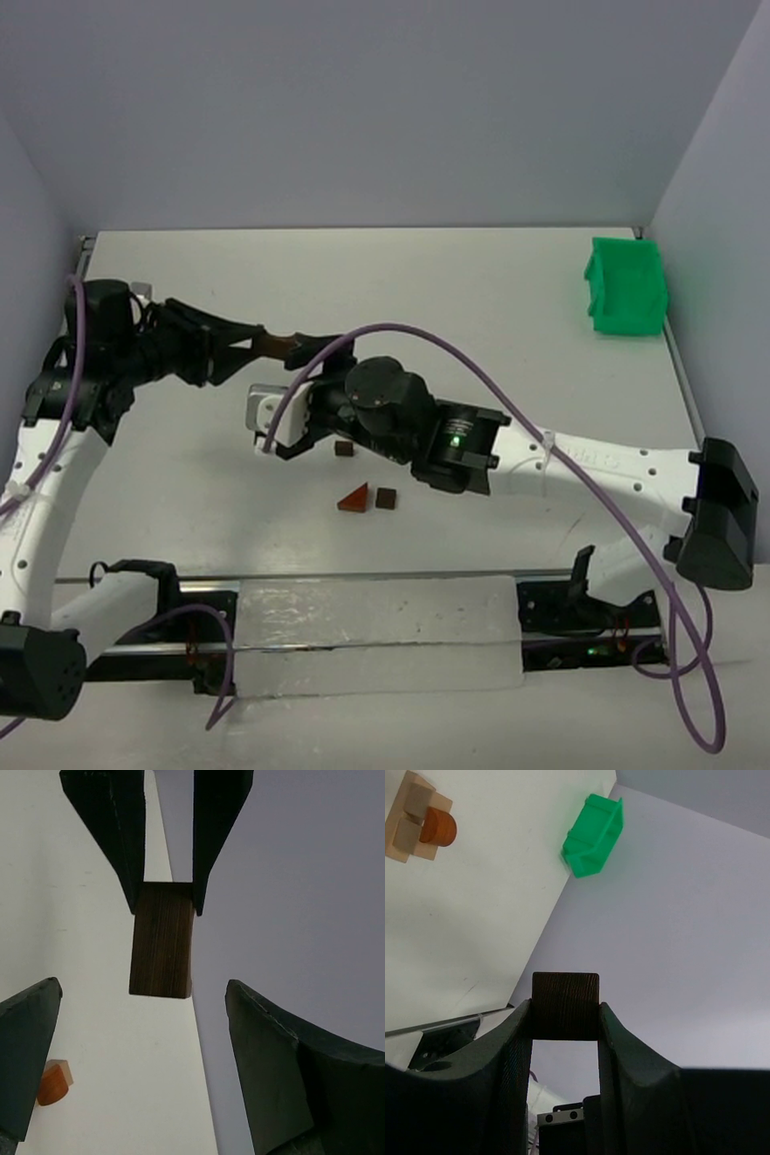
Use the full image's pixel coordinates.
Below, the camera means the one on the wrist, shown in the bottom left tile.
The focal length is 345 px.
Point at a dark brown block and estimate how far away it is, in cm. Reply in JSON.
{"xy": [163, 946], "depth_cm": 17.7}
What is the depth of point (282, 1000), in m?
0.636
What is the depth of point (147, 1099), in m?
0.561
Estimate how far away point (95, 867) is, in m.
0.562
